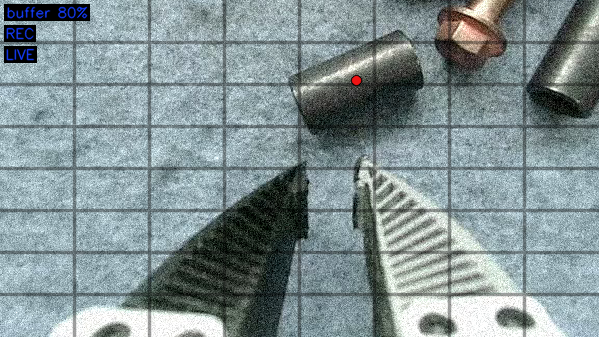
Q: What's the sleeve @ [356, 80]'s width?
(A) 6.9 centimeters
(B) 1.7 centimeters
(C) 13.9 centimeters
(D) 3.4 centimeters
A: B
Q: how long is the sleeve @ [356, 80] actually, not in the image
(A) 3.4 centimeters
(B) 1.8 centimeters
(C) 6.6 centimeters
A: A
